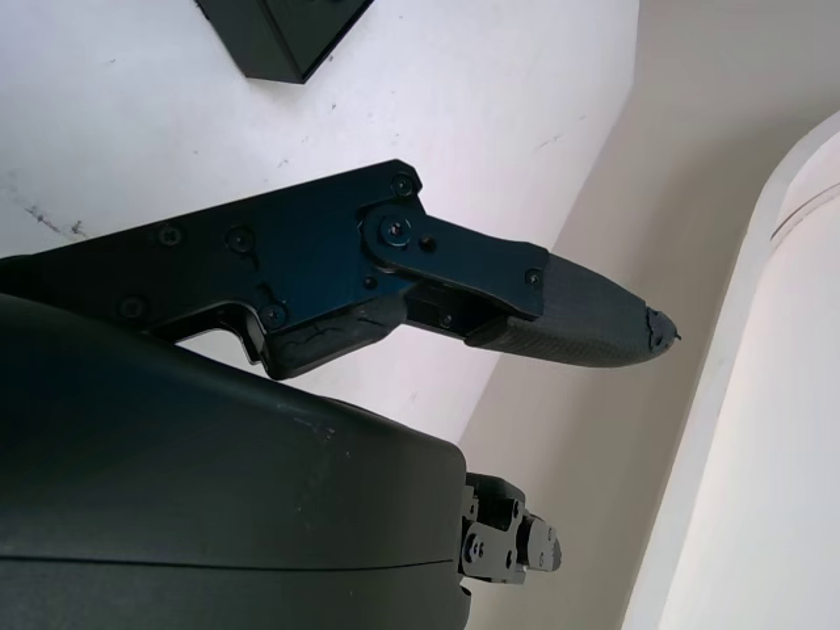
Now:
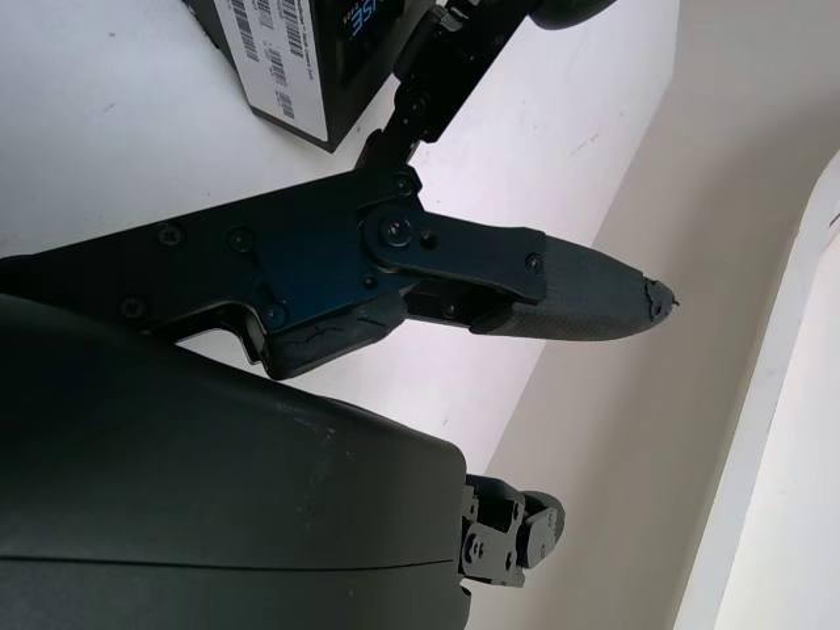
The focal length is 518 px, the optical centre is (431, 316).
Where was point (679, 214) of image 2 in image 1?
[639, 220]
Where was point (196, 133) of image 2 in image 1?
[186, 95]
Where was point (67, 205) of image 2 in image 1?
[69, 148]
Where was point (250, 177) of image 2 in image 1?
[233, 142]
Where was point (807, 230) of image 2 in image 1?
[753, 233]
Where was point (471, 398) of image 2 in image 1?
[439, 383]
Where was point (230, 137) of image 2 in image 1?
[217, 102]
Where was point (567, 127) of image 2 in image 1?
[532, 129]
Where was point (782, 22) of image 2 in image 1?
[732, 45]
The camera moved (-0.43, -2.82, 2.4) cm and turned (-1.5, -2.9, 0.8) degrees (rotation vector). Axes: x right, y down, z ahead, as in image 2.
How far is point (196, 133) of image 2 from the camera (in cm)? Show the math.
In image 1: (186, 95)
Lens distortion: small
Corrected for the turn = (186, 95) rotated by (1.5, 2.9, -0.8) degrees = (212, 87)
Parallax in y = 87 - 133 = -46 px
Pixels from centre = 87 - 316 = -229 px
Depth = (focal length * move down - pixels from centre * move ahead) / parallax = (518 * (-2.82) - (-229) * 2.4) / (-46) = (-1460.76 - (-549.6)) / (-46) = -911.16 / (-46) = 19.8 cm
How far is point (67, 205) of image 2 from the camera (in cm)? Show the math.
In image 1: (69, 148)
Lens distortion: small
Corrected for the turn = (69, 148) rotated by (1.5, 2.9, -0.8) degrees = (102, 144)
Parallax in y = 144 - 205 = -61 px
Pixels from centre = 144 - 316 = -172 px
Depth = (focal length * move down - pixels from centre * move ahead) / parallax = (518 * (-2.82) - (-172) * 2.4) / (-61) = (-1460.76 - (-412.8)) / (-61) = -1047.96 / (-61) = 17.2 cm
